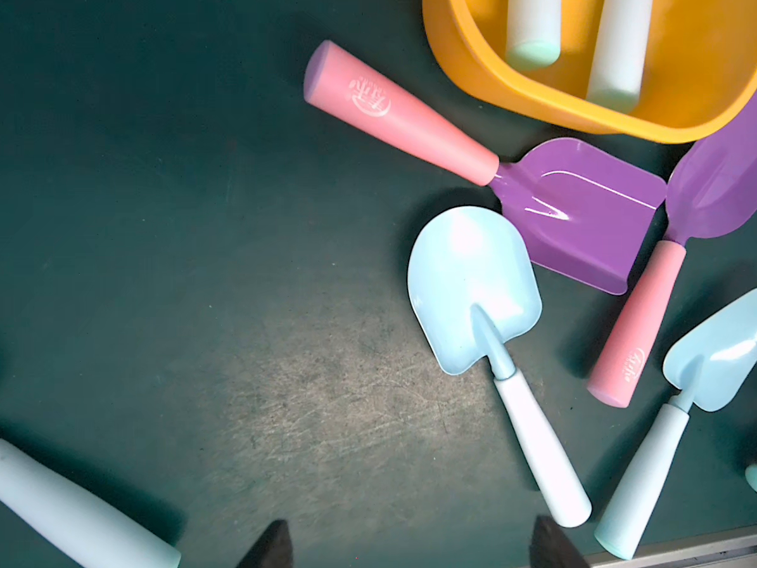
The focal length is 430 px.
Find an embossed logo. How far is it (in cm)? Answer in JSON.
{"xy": [370, 99], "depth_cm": 18.8}
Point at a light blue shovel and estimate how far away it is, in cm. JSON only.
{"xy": [472, 286], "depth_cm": 23.8}
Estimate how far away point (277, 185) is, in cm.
21.2
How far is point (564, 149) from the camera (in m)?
0.236
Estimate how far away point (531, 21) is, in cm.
19.8
